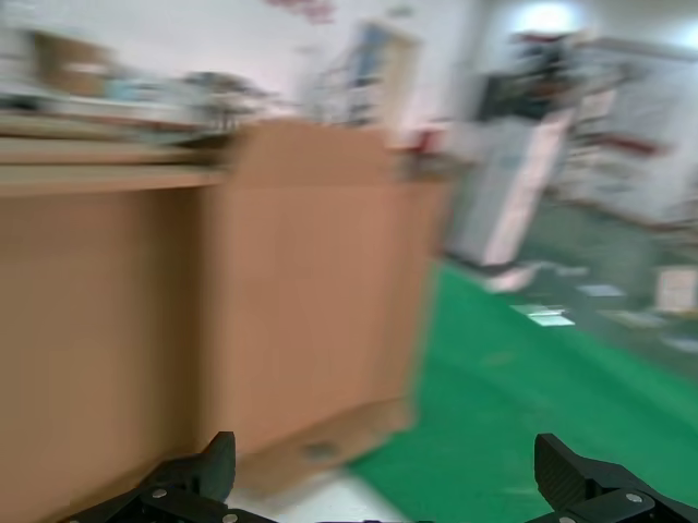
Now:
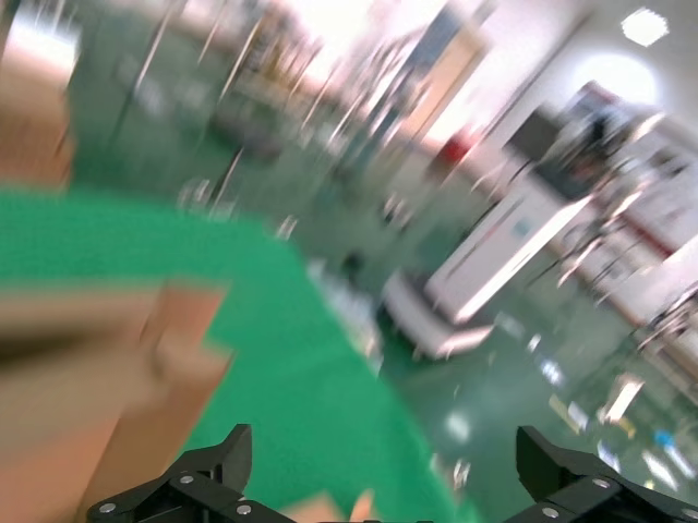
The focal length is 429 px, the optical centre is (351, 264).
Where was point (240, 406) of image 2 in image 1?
hidden
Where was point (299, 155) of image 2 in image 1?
hidden
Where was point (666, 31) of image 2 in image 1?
out of view
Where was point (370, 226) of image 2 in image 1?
hidden
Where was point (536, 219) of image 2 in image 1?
[523, 148]
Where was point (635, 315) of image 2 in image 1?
[654, 219]
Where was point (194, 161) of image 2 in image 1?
hidden
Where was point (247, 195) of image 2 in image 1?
hidden
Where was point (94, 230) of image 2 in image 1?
hidden
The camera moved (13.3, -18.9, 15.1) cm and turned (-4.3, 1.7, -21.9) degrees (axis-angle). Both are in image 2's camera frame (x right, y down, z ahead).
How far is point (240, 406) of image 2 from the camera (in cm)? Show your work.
Same point in image 1: hidden, so can't triangulate
Depth ~ 56.7 cm
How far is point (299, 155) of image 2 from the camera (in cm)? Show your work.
Same point in image 1: hidden, so can't triangulate
Depth ~ 366.7 cm
